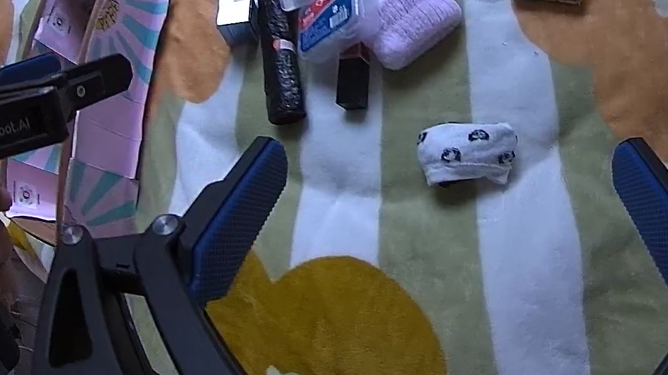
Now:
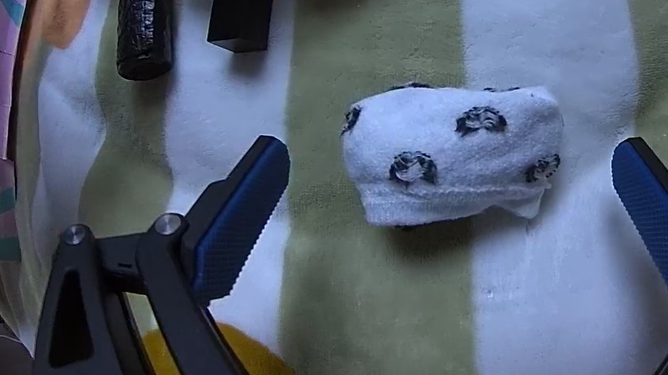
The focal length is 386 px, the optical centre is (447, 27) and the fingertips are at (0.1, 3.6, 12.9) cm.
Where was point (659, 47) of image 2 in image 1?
[569, 102]
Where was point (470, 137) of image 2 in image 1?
[474, 141]
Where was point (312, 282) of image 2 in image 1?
[396, 223]
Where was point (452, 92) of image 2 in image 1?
[467, 125]
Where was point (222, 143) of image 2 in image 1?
[339, 158]
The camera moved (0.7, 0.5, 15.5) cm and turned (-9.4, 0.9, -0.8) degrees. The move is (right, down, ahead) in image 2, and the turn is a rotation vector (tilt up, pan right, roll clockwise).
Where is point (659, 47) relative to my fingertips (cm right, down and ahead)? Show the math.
Same point in image 1: (569, 102)
Lens distortion: too large to triangulate
Estimated depth ≈ 13.0 cm
Right of the camera ≈ 8.0 cm
Down from the camera ≈ 0.8 cm
Offset = (right, down, depth) − fingertips = (8.0, 0.8, 13.0) − (0.1, 3.6, 12.9) = (7.9, -2.8, 0.1) cm
Would closing now pinch that exact spot? no
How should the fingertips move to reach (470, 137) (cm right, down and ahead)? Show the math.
Same point in image 1: (474, 141)
Lens distortion: too large to triangulate
Estimated depth ≈ 10.4 cm
Right of the camera = (x − centre x) × depth ÷ focal length = (470 − 447) × 10.4 ÷ 386 = 0.6 cm
Down from the camera = (y − centre y) × depth ÷ focal length = (137 − 27) × 10.4 ÷ 386 = 3.0 cm
Offset = (right, down, depth) − fingertips = (0.6, 3.0, 10.4) − (0.1, 3.6, 12.9) = (0.5, -0.6, -2.5) cm
Would closing now pinch that exact spot? maybe
